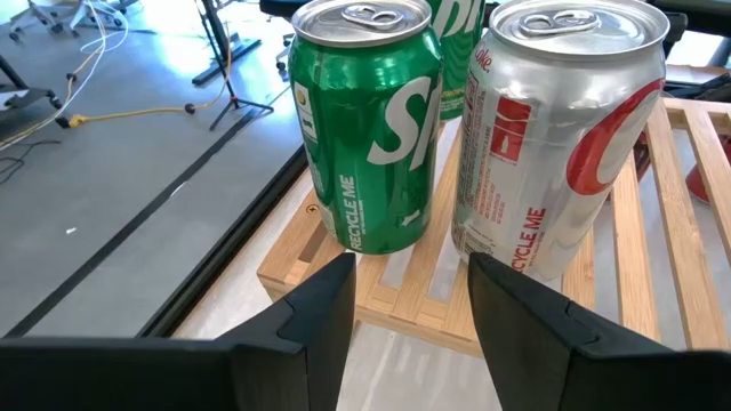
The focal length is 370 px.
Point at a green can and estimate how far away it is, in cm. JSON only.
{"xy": [366, 126], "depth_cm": 14.3}
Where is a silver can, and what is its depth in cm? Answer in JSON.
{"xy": [561, 136], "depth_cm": 11.8}
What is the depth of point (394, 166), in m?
0.159
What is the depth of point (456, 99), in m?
0.278
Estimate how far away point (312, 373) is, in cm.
6.4
